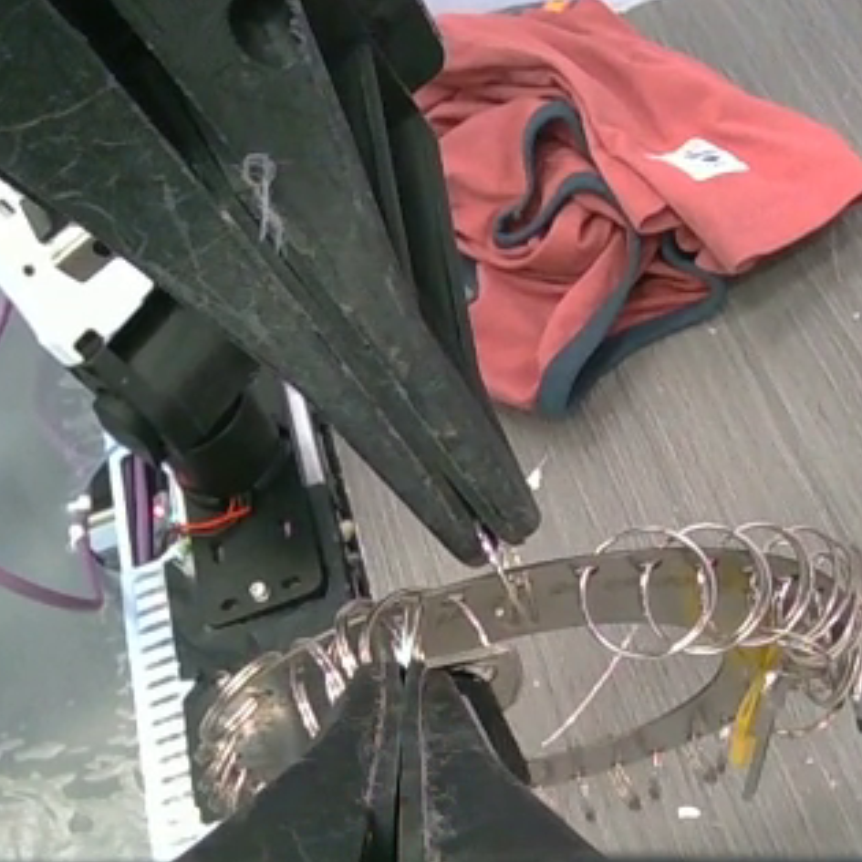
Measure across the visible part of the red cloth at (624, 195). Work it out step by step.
Physical span ≈ 21.3 cm
Endpoints: (503, 11), (703, 315)
Span in the image = sqrt((703 - 503)^2 + (315 - 11)^2) = 364 px
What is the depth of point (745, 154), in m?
0.567
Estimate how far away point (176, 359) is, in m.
0.492
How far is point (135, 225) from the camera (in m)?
0.136
